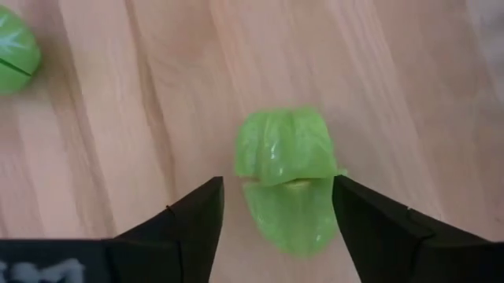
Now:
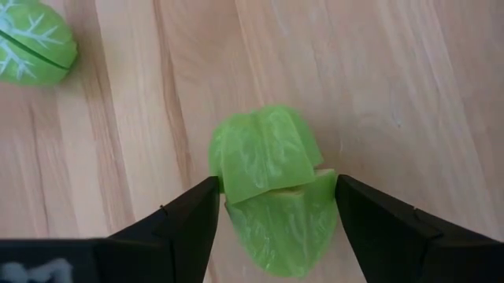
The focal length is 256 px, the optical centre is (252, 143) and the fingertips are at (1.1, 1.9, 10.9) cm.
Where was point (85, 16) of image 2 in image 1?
[48, 18]
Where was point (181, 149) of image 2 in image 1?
[164, 153]
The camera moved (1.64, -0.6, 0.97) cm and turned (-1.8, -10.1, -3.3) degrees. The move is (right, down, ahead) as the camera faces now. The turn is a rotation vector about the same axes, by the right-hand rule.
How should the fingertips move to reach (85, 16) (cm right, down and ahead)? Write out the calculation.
Same point in image 1: (48, 18)
Lens distortion: small
Corrected for the turn = (48, 18) rotated by (1.8, 10.1, 3.3) degrees = (118, 13)
Parallax in x = 118 - 85 = 33 px
Pixels from centre = 118 - 252 = -134 px
Depth = (focal length * move right - pixels from centre * move ahead) / parallax = (256 * 1.64 - (-134) * 0.97) / 33 = (419.84 - (-129.98)) / 33 = 549.82 / 33 = 16.7 cm
Right of the camera ≈ -11.1 cm
Down from the camera ≈ -8.4 cm
From the fingertips = (right, down, depth) - fingertips = (-11.1, -8.4, 16.7) - (1.1, 1.9, 10.9) = (-12.2, -10.3, 5.8) cm
Between the fingers? no
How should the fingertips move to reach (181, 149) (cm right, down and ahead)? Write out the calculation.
Same point in image 1: (164, 153)
Lens distortion: small
Corrected for the turn = (164, 153) rotated by (1.8, 10.1, 3.3) degrees = (212, 141)
Parallax in x = 212 - 181 = 31 px
Pixels from centre = 212 - 252 = -40 px
Depth = (focal length * move right - pixels from centre * move ahead) / parallax = (256 * 1.64 - (-40) * 0.97) / 31 = (419.84 - (-38.8)) / 31 = 458.64 / 31 = 14.8 cm
Right of the camera = (x - centre x) * depth / focal length = (181 - 252) * 14.8 / 256 = -4.1 cm
Down from the camera = (y - centre y) * depth / focal length = (149 - 143) * 14.8 / 256 = 0.3 cm
From the fingertips = (right, down, depth) - fingertips = (-4.1, 0.3, 14.8) - (1.1, 1.9, 10.9) = (-5.2, -1.6, 3.9) cm
Between the fingers? no
